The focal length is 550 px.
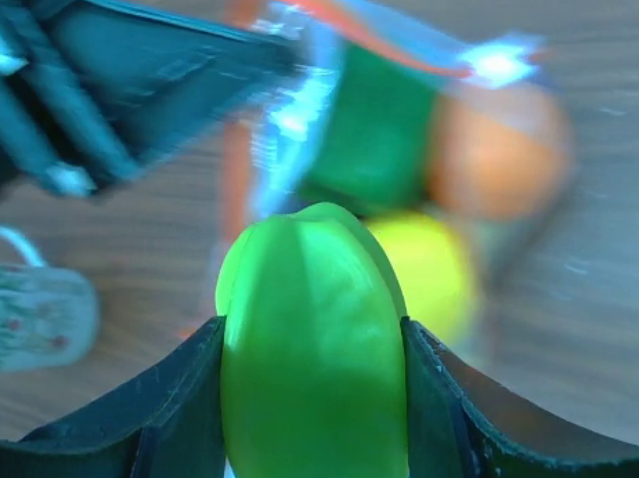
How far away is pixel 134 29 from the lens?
0.659 ft

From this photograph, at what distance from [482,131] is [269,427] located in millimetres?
181

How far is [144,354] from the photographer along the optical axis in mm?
521

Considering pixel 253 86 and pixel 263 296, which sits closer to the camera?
pixel 263 296

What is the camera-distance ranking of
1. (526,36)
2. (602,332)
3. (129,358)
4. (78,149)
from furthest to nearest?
1. (129,358)
2. (526,36)
3. (602,332)
4. (78,149)

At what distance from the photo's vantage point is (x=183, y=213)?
20.34 inches

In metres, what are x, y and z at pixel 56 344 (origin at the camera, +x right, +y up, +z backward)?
(-0.252, -0.101, -0.514)

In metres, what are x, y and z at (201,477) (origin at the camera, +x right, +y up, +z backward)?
(-0.022, -0.044, -0.098)

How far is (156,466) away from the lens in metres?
0.073

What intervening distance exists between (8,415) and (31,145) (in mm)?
549

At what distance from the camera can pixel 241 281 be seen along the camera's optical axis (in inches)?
5.25

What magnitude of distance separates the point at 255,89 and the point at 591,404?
11.40 inches

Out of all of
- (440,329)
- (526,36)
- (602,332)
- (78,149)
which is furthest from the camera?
(526,36)

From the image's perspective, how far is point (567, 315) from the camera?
356 mm

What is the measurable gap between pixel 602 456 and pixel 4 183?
0.222 meters

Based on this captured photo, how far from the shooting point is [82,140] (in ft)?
0.643

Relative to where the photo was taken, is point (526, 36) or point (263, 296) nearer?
point (263, 296)

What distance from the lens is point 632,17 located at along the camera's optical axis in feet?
1.174

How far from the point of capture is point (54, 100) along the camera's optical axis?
0.191 meters

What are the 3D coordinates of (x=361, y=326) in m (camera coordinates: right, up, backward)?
(0.010, -0.021, -0.129)

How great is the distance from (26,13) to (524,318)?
1.073ft

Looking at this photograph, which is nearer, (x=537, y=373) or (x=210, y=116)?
(x=210, y=116)

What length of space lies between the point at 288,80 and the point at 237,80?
0.066ft
